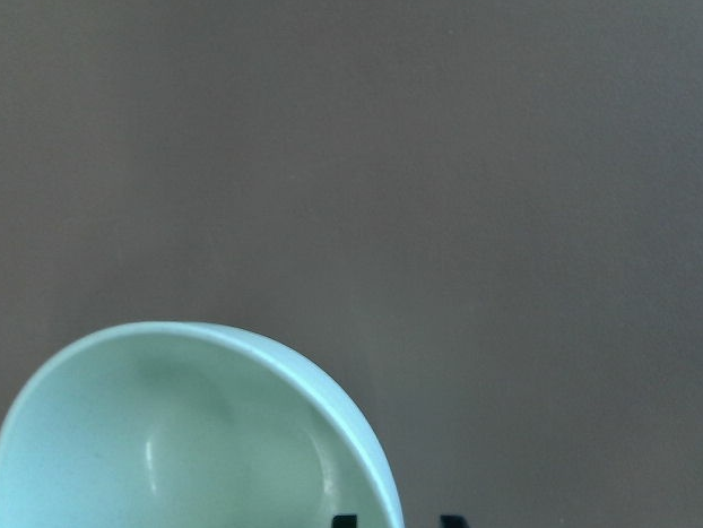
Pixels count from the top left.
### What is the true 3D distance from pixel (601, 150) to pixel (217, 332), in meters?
~0.139 m

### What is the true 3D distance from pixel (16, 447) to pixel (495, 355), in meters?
~0.160 m

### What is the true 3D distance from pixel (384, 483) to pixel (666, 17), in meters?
~0.170 m

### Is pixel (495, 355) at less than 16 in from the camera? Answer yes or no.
yes

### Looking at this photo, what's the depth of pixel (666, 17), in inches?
That's 6.1 in.

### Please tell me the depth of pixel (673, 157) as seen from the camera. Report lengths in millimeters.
Looks like 158 mm.

